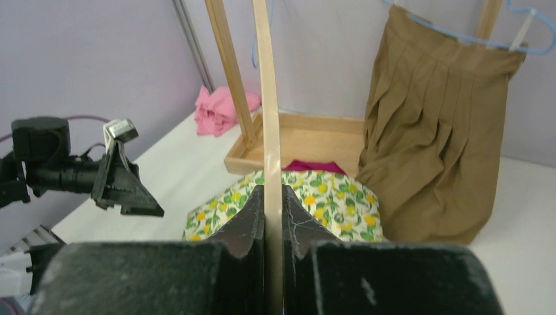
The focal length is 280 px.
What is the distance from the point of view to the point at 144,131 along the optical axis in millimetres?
999

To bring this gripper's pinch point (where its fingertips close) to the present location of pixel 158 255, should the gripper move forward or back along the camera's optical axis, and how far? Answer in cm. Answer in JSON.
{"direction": "back", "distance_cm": 11.6}

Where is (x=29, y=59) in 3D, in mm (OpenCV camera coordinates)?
(-602, -241, 684)

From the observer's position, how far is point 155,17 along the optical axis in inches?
35.98

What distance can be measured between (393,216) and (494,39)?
40.8 centimetres

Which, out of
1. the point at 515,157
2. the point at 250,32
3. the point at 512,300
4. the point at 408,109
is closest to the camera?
the point at 512,300

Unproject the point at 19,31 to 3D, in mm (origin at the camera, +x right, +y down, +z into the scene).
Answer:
(-597, -296, 656)

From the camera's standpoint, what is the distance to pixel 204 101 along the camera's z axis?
102.8 centimetres

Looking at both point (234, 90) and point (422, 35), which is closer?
point (422, 35)

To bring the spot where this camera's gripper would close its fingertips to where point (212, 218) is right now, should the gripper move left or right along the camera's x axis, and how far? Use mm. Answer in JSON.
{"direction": "left", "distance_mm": 132}

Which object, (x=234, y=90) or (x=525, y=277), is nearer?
(x=525, y=277)

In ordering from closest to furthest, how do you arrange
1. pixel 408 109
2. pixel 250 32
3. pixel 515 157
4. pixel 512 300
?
1. pixel 512 300
2. pixel 408 109
3. pixel 515 157
4. pixel 250 32

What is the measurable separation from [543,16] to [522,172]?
1.096 ft

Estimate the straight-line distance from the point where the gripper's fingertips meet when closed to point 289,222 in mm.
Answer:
56

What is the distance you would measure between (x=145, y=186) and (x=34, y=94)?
1.162ft

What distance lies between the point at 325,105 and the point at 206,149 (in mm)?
411

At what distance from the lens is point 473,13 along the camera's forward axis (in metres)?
0.562

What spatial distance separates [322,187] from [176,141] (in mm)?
608

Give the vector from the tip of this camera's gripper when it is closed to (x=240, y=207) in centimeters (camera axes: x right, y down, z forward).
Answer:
(-7.5, 8.7, 45.0)

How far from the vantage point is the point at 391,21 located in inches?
23.12

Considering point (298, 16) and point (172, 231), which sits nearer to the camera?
point (172, 231)

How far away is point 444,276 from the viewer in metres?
0.032

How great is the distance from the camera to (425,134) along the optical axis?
594 millimetres

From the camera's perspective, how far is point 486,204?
0.488 meters

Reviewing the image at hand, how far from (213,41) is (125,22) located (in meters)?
0.278

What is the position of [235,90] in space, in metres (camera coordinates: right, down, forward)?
(-0.108, -0.178, 0.748)

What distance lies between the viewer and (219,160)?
86.2 cm
